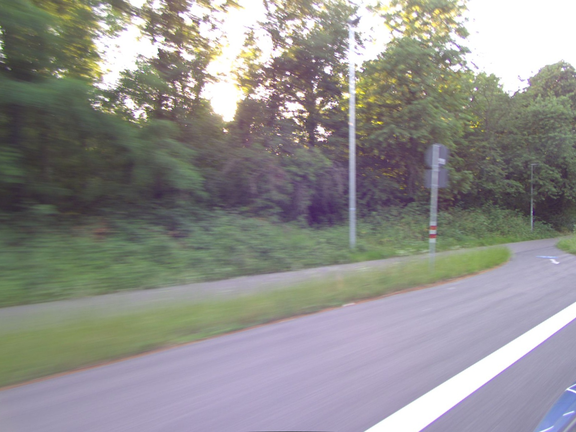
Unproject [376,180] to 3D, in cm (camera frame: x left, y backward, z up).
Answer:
(-535, -2150, 209)

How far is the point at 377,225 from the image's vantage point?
55.3ft

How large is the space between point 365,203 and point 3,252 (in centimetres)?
1664

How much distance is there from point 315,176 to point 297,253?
548 cm

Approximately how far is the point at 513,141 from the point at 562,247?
735 inches

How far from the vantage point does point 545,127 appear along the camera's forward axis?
2663cm

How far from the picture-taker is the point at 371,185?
63.4ft

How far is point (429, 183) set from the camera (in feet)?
29.6

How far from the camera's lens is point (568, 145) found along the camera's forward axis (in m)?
25.8

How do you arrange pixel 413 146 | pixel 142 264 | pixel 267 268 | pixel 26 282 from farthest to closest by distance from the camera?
pixel 413 146 → pixel 267 268 → pixel 142 264 → pixel 26 282

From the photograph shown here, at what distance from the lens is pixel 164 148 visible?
12.4 meters

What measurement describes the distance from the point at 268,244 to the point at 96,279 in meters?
4.87

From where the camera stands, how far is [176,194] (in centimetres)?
1302

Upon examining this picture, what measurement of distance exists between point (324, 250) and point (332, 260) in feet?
2.65

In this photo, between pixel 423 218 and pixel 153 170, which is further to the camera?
pixel 423 218

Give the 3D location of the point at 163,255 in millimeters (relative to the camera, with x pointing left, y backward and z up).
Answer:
(3196, -9256, -990)

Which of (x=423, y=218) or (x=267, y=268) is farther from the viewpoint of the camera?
(x=423, y=218)

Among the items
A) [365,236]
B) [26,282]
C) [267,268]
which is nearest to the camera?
[26,282]

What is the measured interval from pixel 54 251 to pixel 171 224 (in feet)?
11.5

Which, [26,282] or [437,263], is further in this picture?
[437,263]

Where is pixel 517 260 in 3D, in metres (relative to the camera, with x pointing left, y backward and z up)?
(-7.83, -12.15, -1.45)

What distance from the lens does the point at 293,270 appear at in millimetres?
10216

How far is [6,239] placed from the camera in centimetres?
800
